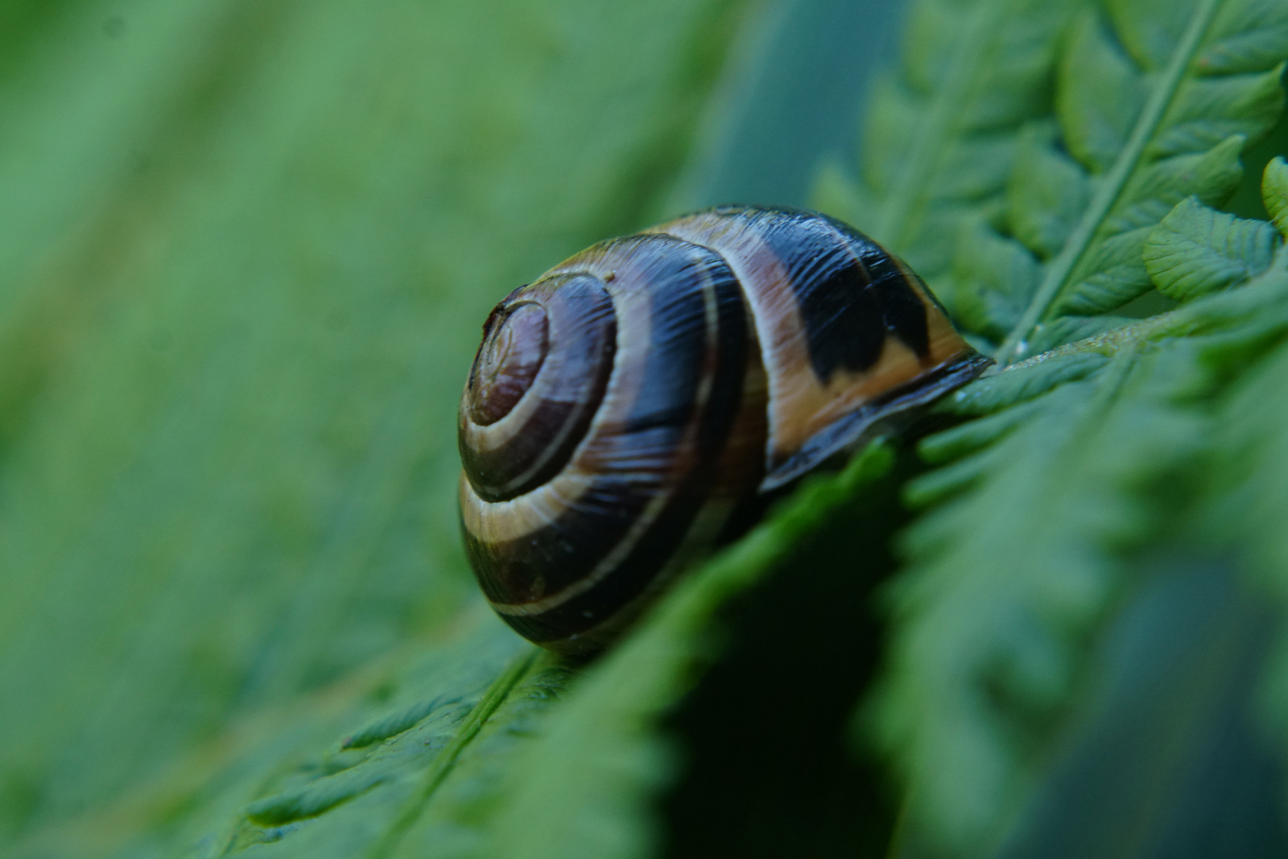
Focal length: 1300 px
Find the distance between the green leaf located at (1206,250) and the snail shell located at (675,403). Give it in millimetres. A rough figure will do. Answer in JSON.
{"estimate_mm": 20}
From where this photo was taken, how far away is the green leaf located at (1206,250)? Give it in millimetres. A rough figure will do. Answer in JSON.
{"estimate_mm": 46}
